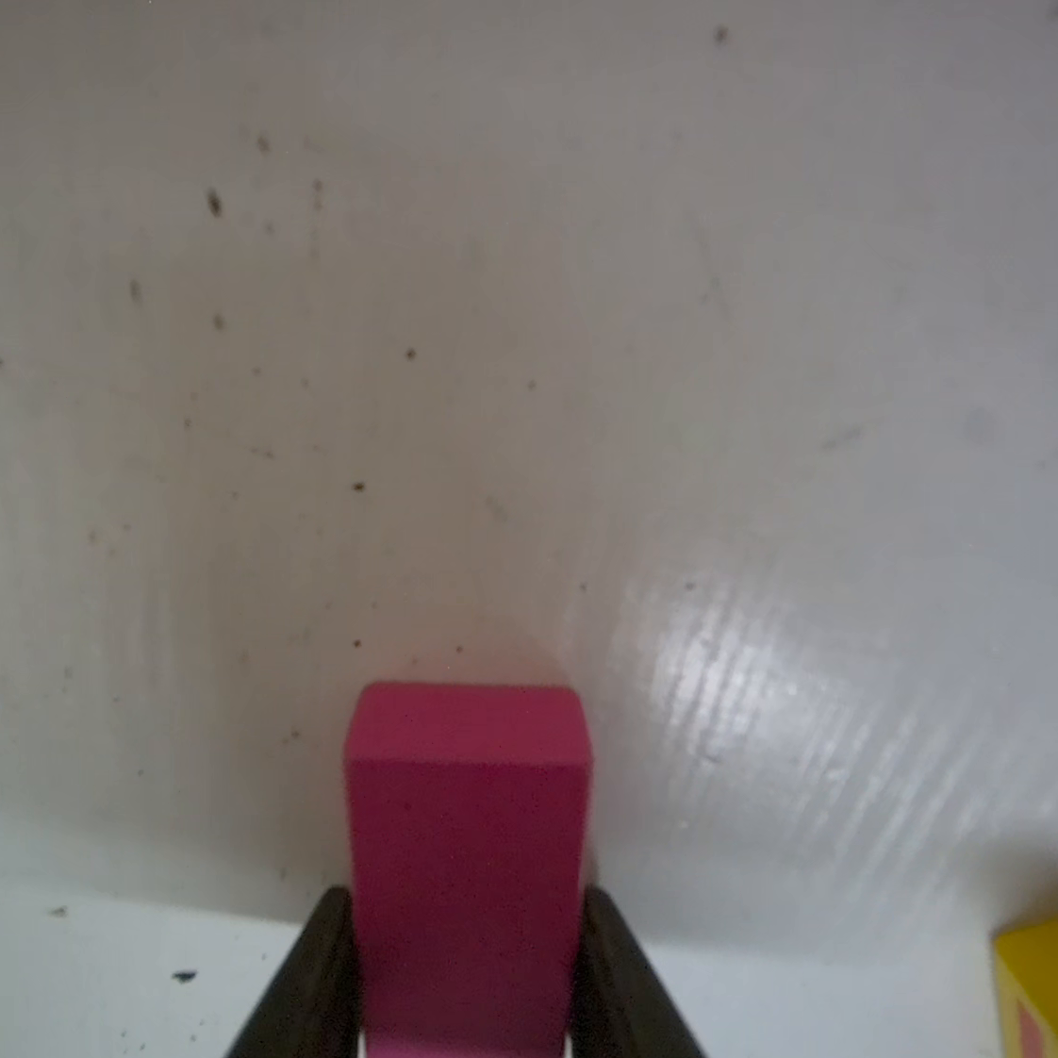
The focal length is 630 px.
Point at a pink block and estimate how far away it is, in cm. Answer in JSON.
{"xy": [468, 764], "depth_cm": 6.8}
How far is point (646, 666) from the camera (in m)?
0.081
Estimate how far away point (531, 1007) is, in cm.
8.0
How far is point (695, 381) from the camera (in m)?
0.067
